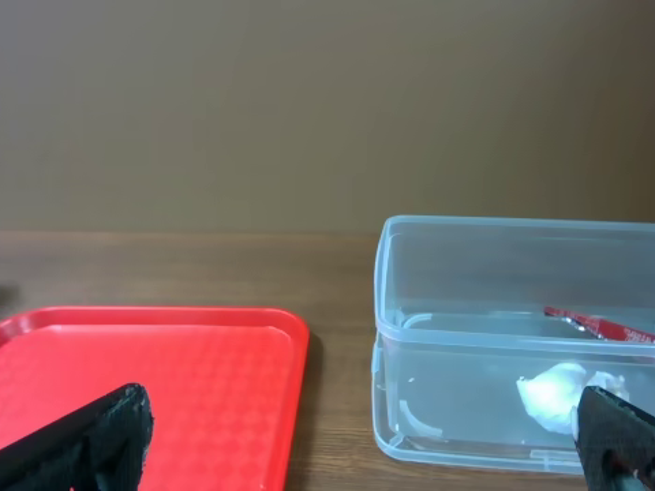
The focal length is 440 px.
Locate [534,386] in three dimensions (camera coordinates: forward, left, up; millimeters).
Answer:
(260, -126, -86)

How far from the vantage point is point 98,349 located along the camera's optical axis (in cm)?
41.4

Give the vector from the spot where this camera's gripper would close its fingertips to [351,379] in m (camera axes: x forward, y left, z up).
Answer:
(0.271, -0.013, -0.077)

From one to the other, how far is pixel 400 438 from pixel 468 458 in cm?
4.7

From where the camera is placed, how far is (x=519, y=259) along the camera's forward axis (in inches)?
15.69

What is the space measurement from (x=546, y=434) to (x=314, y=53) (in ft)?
1.50

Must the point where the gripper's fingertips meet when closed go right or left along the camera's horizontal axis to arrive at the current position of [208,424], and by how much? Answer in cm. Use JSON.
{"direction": "left", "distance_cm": 9.3}

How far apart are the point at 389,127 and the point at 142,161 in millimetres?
334

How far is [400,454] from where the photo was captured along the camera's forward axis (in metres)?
0.29

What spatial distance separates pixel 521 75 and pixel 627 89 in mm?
127

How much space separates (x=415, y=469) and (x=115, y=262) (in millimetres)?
455

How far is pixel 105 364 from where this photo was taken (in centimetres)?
39.4

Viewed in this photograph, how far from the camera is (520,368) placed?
0.25 metres

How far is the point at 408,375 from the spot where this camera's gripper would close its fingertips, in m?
0.18

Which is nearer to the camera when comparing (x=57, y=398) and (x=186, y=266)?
(x=57, y=398)

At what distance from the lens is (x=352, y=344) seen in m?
0.41

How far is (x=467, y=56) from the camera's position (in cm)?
50.3

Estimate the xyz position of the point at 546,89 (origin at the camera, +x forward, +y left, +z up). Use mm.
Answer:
(507, -263, 187)

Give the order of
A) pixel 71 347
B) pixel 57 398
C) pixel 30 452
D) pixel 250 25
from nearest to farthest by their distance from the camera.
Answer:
pixel 30 452 < pixel 57 398 < pixel 71 347 < pixel 250 25

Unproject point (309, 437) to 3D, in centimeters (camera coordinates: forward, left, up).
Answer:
(31.5, 1.2, -13.6)

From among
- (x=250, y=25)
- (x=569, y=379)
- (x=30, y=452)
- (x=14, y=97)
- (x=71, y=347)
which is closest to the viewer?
(x=30, y=452)

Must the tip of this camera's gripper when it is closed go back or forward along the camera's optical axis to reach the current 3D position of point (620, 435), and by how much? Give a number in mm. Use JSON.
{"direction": "back", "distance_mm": 20}

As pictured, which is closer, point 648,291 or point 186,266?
point 648,291

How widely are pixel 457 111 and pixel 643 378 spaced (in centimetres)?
38.1

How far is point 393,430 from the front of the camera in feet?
1.00

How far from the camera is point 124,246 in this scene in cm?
62.0
